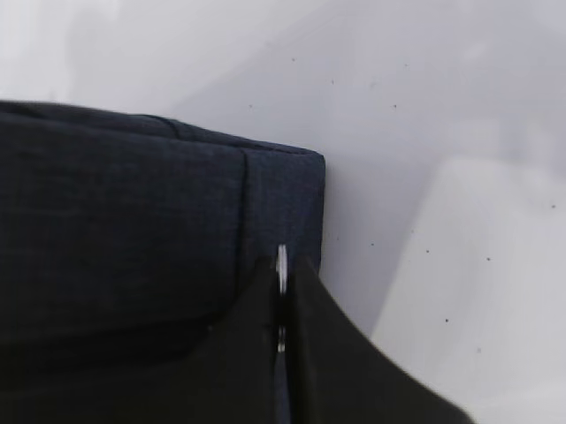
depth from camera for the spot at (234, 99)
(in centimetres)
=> 25.3
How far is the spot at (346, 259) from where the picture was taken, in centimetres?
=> 20.0
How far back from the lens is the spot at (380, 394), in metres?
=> 0.062
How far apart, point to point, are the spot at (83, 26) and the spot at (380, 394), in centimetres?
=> 38.5
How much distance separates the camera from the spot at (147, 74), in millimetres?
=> 299
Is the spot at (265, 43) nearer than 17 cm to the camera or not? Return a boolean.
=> false
